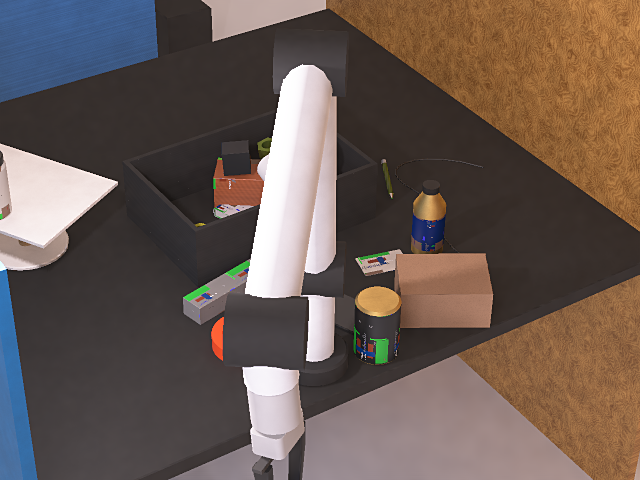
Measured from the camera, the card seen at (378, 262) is 2.55 m away.
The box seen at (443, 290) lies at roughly 2.37 m from the camera.
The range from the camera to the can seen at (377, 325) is 2.27 m.
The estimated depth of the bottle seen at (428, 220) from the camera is 2.52 m.
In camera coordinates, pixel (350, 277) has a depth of 2.52 m.
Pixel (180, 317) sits 2.42 m from the camera.
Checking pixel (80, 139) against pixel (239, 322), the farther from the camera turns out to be pixel (80, 139).
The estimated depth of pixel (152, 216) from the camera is 2.56 m.
